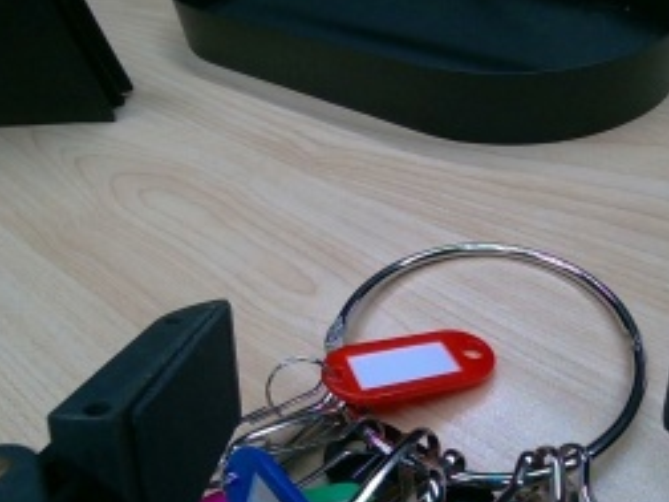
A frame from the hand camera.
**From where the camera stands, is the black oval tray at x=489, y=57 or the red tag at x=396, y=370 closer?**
red tag

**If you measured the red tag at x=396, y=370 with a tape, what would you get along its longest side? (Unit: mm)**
46

